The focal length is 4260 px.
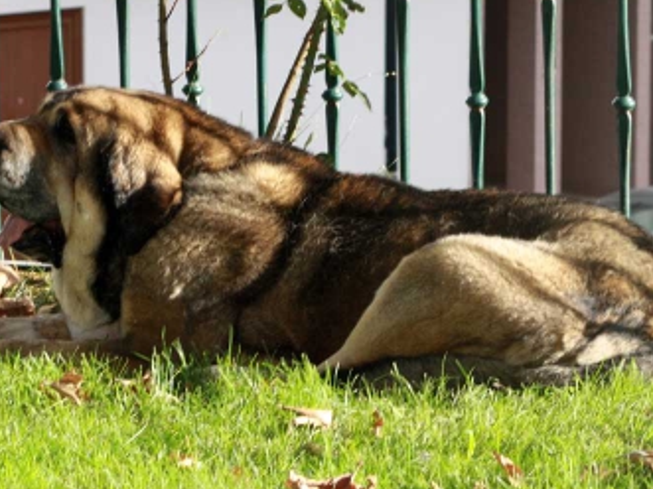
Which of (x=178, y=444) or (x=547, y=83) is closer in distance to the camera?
(x=178, y=444)

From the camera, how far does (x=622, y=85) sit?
13989mm

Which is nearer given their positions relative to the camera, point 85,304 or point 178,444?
point 178,444

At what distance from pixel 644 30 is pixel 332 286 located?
39.3 m

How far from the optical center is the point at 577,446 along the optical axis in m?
10.3

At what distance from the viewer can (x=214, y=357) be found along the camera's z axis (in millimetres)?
11901

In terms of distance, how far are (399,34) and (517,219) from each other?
2126mm

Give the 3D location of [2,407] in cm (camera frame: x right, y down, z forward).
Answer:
(-83, 42, 1089)

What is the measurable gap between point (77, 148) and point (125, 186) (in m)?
0.19

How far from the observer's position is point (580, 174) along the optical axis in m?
53.5

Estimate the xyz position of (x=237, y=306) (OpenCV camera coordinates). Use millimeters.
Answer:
(-250, 175, 11984)

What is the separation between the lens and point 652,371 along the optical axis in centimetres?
1155

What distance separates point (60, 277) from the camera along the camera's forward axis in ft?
41.3

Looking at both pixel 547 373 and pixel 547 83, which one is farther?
pixel 547 83

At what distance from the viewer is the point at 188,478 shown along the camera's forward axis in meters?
9.81

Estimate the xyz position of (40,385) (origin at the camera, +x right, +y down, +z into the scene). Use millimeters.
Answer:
(-753, 371, 11221)

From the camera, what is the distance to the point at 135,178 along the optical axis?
39.7 feet

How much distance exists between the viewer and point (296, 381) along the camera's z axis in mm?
11182

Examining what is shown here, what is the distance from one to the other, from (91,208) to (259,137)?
3.72 ft

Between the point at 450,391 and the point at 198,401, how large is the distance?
71cm

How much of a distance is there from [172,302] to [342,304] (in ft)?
1.59
